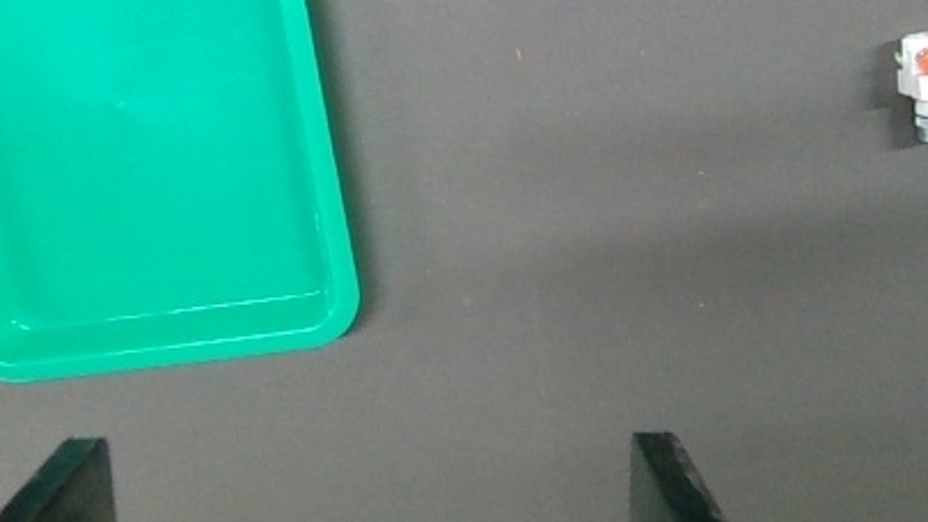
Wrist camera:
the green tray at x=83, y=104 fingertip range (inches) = 17.6
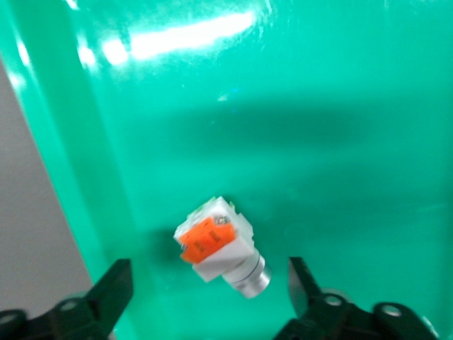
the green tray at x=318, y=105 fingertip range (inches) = 4.7
